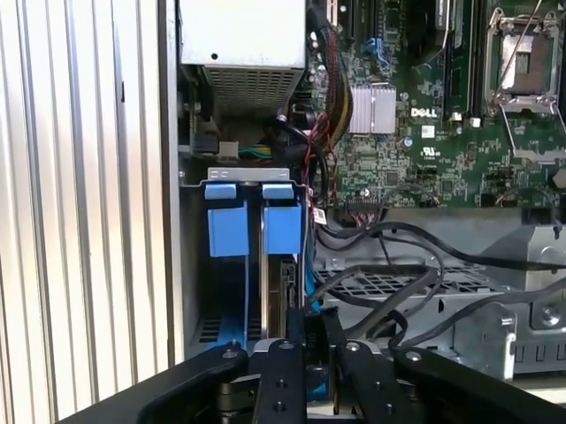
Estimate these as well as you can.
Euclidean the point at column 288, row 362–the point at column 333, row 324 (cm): 4.0
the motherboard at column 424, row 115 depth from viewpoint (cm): 33.8
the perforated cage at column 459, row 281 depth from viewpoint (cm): 30.6
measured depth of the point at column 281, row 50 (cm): 17.6
